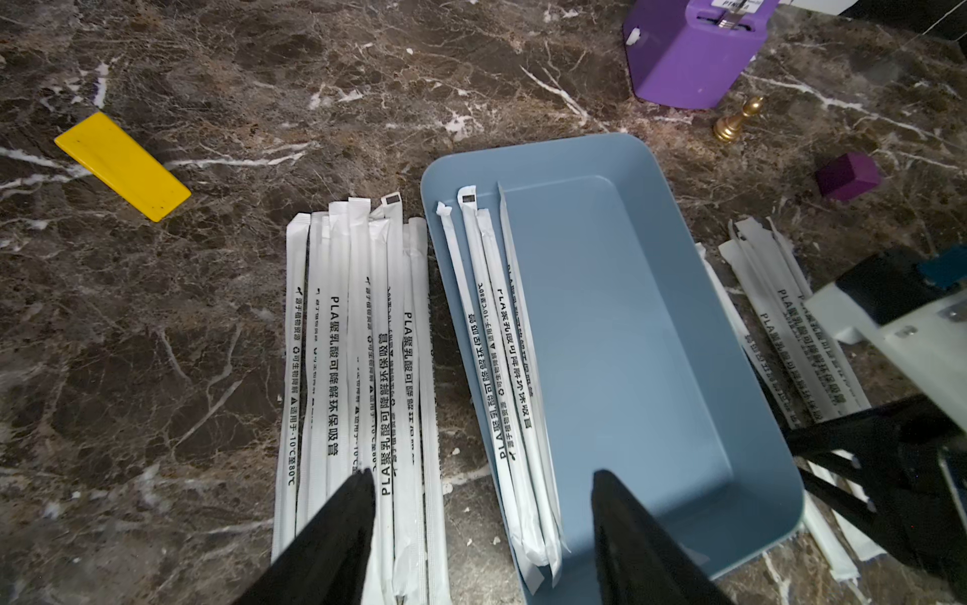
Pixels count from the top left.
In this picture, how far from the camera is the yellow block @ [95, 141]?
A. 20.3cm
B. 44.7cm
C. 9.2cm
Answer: A.
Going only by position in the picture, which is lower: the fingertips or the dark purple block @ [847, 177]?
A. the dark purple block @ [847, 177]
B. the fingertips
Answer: B.
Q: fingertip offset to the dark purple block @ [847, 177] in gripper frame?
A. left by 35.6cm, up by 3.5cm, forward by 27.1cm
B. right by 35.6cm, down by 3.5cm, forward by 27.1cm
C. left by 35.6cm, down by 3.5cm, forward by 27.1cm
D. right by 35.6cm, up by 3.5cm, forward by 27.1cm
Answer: D.
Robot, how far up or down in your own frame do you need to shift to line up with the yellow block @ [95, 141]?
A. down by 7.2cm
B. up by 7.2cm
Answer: B.
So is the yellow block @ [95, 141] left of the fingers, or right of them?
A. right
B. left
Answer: B.
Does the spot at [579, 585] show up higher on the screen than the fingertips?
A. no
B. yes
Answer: A.
